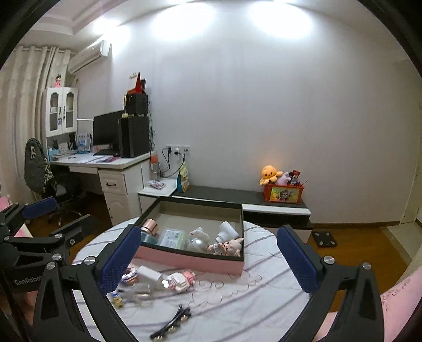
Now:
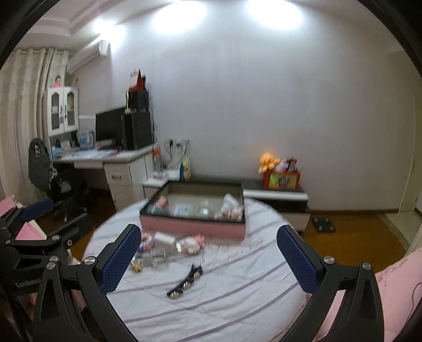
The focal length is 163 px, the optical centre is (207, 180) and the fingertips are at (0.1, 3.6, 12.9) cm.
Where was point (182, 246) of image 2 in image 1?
[169, 283]
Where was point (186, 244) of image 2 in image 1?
[174, 281]
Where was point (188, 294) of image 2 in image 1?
[174, 338]
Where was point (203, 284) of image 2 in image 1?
[191, 328]
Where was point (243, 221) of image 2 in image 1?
[241, 257]
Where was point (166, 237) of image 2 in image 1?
[151, 271]
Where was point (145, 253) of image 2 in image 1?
[128, 287]
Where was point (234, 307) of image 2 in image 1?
out of view
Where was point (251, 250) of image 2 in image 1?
[248, 290]
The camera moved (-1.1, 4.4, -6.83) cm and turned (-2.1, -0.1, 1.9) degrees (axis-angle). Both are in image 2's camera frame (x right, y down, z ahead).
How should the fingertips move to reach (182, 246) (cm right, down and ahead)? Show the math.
Same point in image 1: (169, 283)
Lens distortion: too large to triangulate
Depth ≈ 33.9 cm
Right of the camera ≈ -5.5 cm
Down from the camera ≈ 14.8 cm
From the fingertips = (right, down, depth) - fingertips = (-5.5, 14.8, 33.9) - (0.1, 3.6, 12.9) = (-5.6, 11.2, 21.0) cm
Would closing now pinch that exact spot? no
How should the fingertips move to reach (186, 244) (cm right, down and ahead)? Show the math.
Same point in image 1: (174, 281)
Lens distortion: too large to triangulate
Depth ≈ 33.8 cm
Right of the camera ≈ -4.6 cm
Down from the camera ≈ 14.3 cm
From the fingertips = (right, down, depth) - fingertips = (-4.6, 14.3, 33.8) - (0.1, 3.6, 12.9) = (-4.7, 10.7, 20.9) cm
Would closing now pinch that exact spot? no
